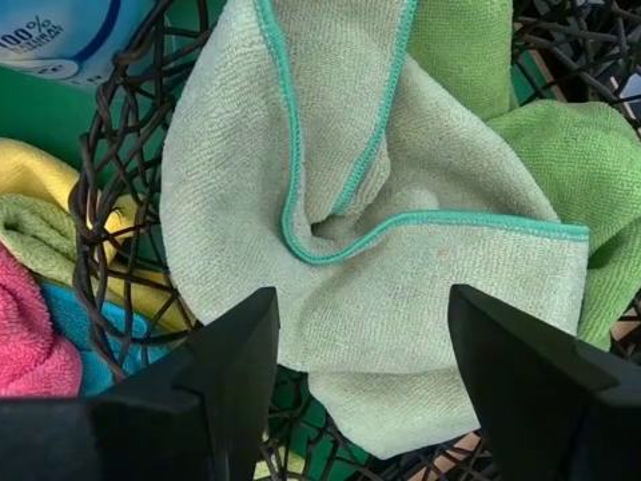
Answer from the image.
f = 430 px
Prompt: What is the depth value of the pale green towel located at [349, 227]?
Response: Approximately 21.9 centimeters.

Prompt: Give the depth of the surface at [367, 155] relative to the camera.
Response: Approximately 19.9 centimeters.

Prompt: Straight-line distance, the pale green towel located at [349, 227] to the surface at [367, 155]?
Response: Approximately 3.9 centimeters.

